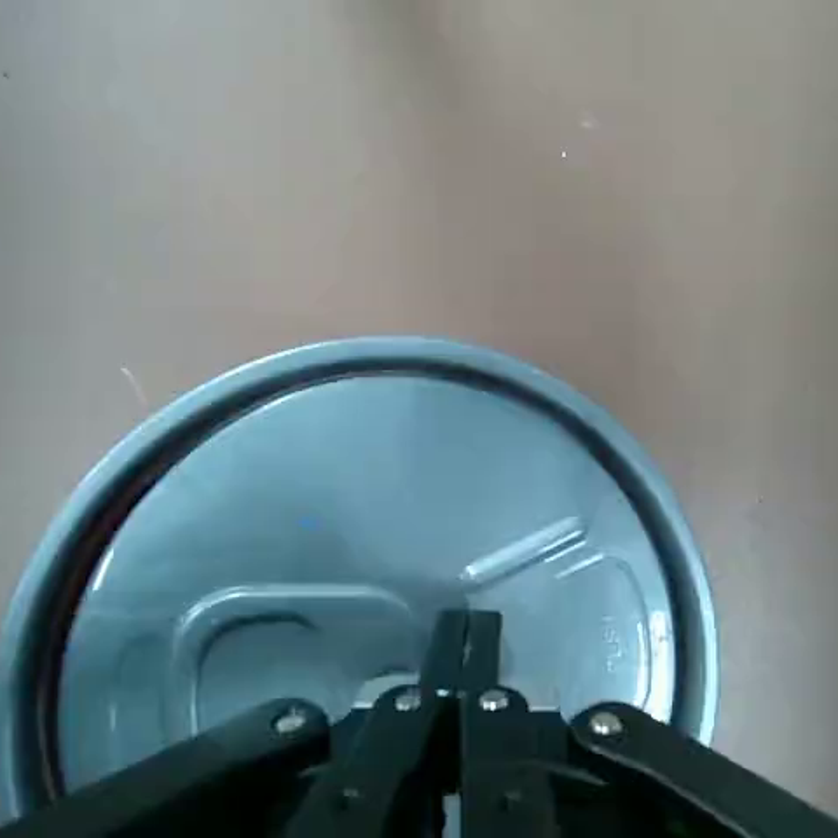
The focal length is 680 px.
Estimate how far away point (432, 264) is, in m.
0.378
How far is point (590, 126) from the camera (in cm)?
40.9
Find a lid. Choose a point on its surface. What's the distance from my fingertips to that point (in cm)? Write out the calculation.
Where the fingertips would meet: at (471, 648), depth ≈ 15.6 cm
Lid: at (370, 484), depth ≈ 16.3 cm
Ahead = object depth - fingertip depth = 16.3 - 15.6 = 0.7 cm
Right of the fingertips ≈ -2.5 cm
Down from the fingertips ≈ -3.7 cm
Straight-line distance = √(ahead² + right² + down²) = √(0.7² + (-2.5)² + (-3.7)²) = 4.5 cm
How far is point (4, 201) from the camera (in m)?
0.327
